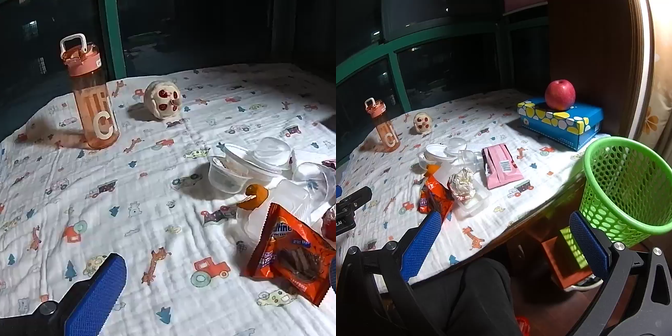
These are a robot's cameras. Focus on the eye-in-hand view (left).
Which sits further from the lens, the small toy seen at (163, 99) or the orange snack wrapper seen at (289, 256)?
(1) the small toy
(2) the orange snack wrapper
1

Which sits further from the lens, point (61, 273) or point (186, 319)?
(1) point (186, 319)
(2) point (61, 273)
2

Which sits further from the lens, point (153, 140) or point (218, 246)?
(1) point (153, 140)
(2) point (218, 246)
1

Which sits further from the lens, point (295, 225) or point (125, 54)?
(1) point (125, 54)
(2) point (295, 225)
1

How much is the distance from the small toy seen at (163, 99) to the orange snack wrapper seen at (289, 256)?
(1) 25.1 cm
(2) 41.5 cm
2

